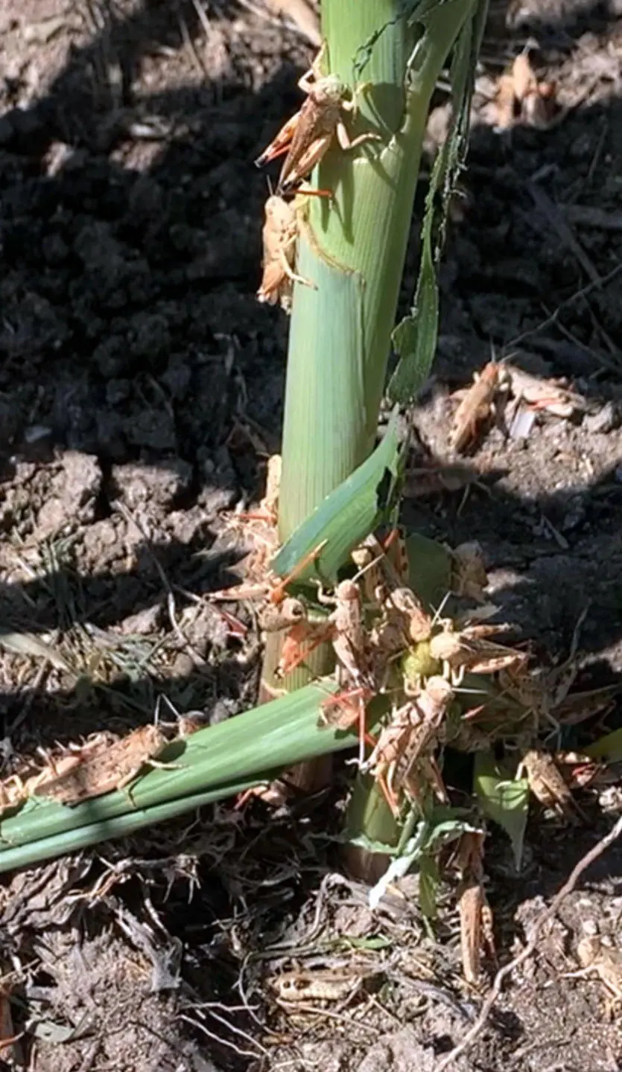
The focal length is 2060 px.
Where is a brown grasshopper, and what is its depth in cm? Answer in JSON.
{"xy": [473, 905], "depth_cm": 57.9}
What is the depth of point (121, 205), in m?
0.77
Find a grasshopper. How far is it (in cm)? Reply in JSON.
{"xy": [313, 126], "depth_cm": 46.8}
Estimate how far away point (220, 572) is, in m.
0.68
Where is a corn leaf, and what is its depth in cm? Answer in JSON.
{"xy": [346, 514], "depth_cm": 51.2}
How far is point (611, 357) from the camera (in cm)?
74.6
